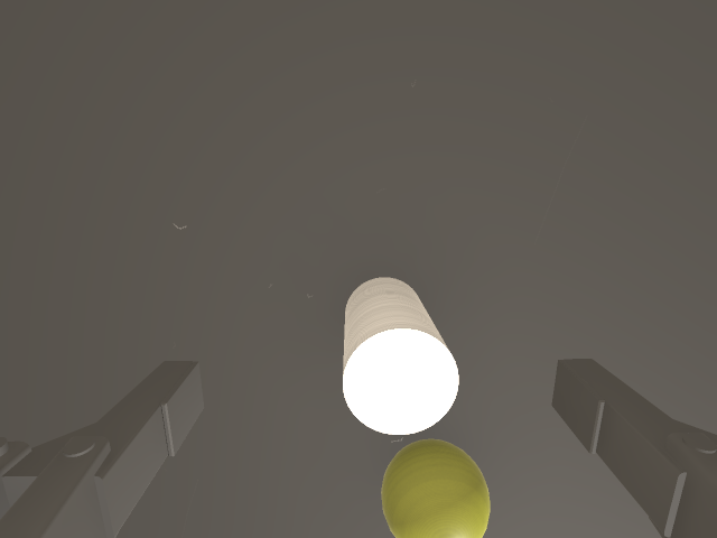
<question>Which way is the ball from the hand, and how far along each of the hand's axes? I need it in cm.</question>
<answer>right 2.1 centimeters; down 5.1 centimeters; forward 1.6 centimeters</answer>
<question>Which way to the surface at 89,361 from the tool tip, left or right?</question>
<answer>left</answer>
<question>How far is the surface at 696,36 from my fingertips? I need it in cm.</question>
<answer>15.7 centimeters</answer>
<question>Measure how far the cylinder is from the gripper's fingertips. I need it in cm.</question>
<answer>0.8 centimeters</answer>
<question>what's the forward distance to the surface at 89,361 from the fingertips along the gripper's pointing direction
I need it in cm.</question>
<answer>5.0 centimeters</answer>
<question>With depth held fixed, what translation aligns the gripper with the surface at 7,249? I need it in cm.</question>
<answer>left 13.4 centimeters; up 2.4 centimeters</answer>
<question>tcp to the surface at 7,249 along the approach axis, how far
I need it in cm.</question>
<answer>5.1 centimeters</answer>
